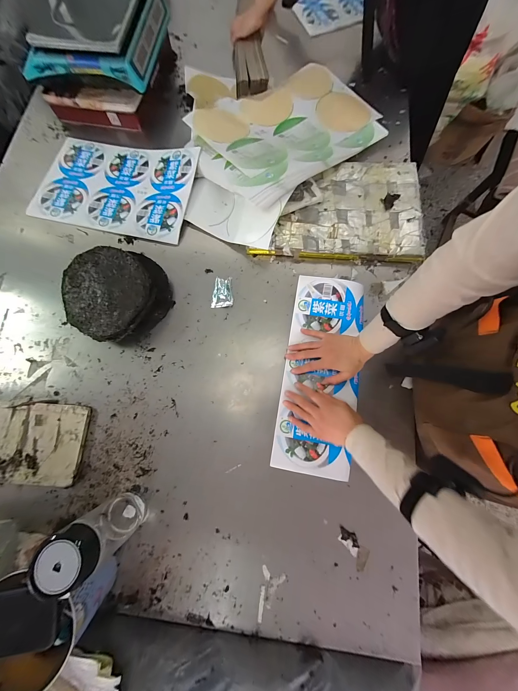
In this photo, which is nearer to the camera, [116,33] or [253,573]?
[253,573]

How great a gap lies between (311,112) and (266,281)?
0.556 meters

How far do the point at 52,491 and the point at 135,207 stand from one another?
2.316 feet

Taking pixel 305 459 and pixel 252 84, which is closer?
pixel 305 459

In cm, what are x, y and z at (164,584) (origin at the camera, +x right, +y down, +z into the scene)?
(-17.9, 45.6, 46.0)

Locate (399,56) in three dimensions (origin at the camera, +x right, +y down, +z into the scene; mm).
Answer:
(436, -894, 748)

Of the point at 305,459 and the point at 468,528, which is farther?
the point at 305,459

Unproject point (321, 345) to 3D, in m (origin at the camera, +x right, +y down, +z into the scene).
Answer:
(0.136, 0.001, 0.524)

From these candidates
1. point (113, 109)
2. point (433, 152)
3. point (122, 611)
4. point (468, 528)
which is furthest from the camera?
point (433, 152)

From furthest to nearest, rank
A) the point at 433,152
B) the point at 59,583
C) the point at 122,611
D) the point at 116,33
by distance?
the point at 433,152
the point at 116,33
the point at 122,611
the point at 59,583

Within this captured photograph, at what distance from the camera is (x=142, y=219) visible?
0.645 metres

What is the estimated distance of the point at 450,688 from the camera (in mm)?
547

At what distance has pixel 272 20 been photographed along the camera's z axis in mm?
942

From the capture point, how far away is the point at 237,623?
0.445 m

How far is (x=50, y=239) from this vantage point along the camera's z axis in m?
0.649

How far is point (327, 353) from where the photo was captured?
20.44 inches

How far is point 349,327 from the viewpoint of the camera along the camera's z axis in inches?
21.72

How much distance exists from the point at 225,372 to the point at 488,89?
191.8 centimetres

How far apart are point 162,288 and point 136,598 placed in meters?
0.628

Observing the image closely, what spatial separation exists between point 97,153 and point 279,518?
1.074 m

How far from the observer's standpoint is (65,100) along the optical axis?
0.694 meters

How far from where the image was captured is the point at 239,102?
2.417ft

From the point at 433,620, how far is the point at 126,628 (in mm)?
691
